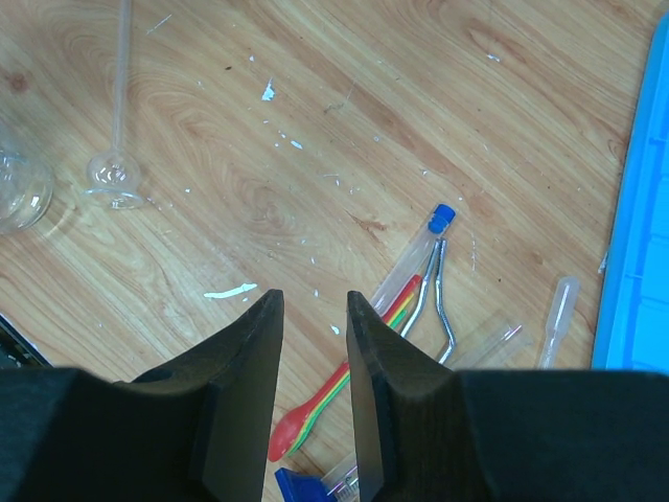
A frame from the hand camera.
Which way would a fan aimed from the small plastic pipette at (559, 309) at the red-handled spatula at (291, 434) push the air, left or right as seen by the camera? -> left
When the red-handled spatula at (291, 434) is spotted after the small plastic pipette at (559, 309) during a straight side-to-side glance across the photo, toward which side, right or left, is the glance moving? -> left
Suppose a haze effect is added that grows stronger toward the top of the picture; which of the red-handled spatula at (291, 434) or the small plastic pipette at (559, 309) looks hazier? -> the small plastic pipette
